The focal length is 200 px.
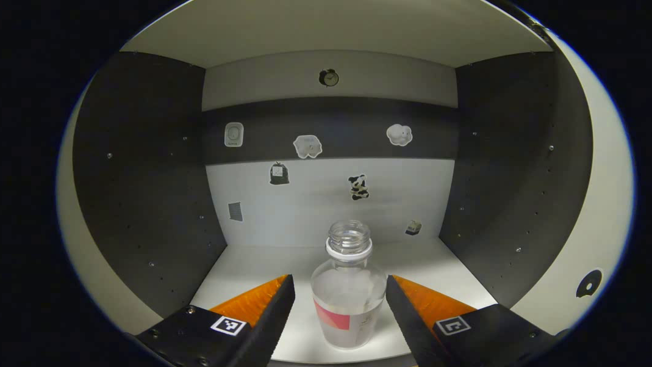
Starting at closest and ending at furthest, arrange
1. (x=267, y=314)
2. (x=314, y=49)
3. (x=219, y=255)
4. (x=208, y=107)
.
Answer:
(x=267, y=314), (x=314, y=49), (x=208, y=107), (x=219, y=255)

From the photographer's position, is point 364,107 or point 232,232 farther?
point 232,232

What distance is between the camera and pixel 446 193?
33.7cm

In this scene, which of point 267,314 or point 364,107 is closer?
point 267,314

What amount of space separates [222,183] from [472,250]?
47.9 cm

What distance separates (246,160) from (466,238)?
16.87 inches

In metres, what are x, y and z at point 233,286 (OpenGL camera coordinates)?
(-0.159, -0.190, -0.257)

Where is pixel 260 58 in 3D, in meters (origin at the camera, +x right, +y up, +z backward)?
(-0.122, 0.253, -0.268)

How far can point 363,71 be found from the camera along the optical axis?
276mm

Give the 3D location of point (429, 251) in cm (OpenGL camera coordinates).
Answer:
(20.4, -15.3, -32.5)

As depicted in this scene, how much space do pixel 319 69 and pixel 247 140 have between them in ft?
0.60

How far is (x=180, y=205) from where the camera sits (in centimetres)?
24.3

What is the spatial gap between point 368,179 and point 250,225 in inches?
9.90

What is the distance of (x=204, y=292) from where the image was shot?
0.752 feet

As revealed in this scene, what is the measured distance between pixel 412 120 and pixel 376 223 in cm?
22.6

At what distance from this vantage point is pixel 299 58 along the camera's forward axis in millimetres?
269

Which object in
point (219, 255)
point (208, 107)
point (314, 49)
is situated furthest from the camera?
point (219, 255)

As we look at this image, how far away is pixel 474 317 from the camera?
0.167 ft

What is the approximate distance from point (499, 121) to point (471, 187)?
0.460ft

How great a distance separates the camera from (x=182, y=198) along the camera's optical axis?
251 millimetres

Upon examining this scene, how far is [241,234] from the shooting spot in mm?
375

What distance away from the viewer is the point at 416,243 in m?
0.36
